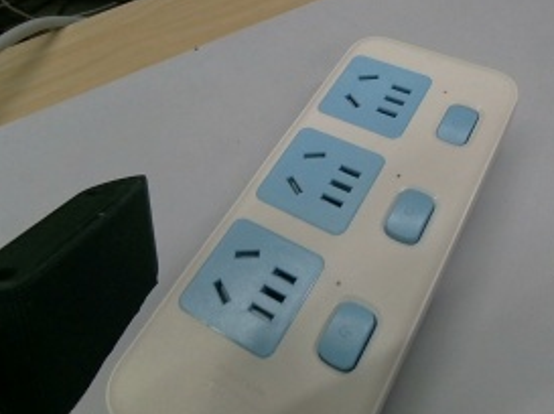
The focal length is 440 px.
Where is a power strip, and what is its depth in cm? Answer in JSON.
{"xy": [268, 346], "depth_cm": 12.2}
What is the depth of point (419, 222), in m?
0.136
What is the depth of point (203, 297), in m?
0.132
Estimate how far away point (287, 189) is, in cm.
14.9
